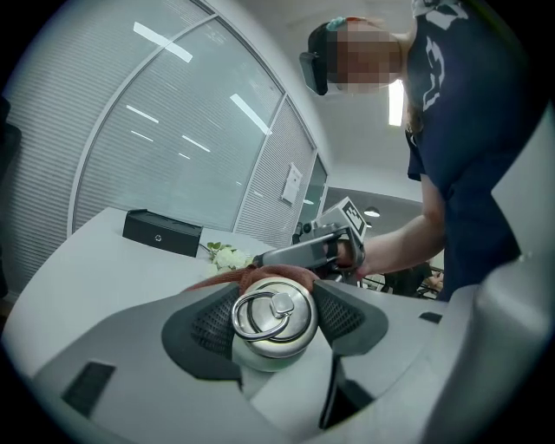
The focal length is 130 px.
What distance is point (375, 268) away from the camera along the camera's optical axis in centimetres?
18.7

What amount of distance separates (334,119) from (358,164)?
1.133m

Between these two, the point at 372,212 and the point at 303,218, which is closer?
the point at 303,218

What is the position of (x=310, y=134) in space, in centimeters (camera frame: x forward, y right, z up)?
(170.8, 49.7, 126.0)

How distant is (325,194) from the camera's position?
9.162 ft

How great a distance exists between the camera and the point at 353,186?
8.255ft

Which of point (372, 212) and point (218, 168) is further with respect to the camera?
point (372, 212)

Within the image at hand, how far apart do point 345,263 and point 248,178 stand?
41.68 inches

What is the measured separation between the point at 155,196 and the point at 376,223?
12.685 feet

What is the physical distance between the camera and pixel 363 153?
252.7 centimetres

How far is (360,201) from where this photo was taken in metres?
2.853

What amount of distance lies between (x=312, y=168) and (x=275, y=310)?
2.205 m

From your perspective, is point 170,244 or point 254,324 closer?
point 254,324

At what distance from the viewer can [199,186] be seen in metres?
0.785

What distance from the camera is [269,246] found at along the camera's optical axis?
937 millimetres

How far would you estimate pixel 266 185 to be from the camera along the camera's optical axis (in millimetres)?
1280

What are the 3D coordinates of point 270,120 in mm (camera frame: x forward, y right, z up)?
(1105, -52, 982)

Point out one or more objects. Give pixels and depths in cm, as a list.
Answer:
- steel drink container (273,323): 6.5 cm
- black box (162,233): 31.3 cm
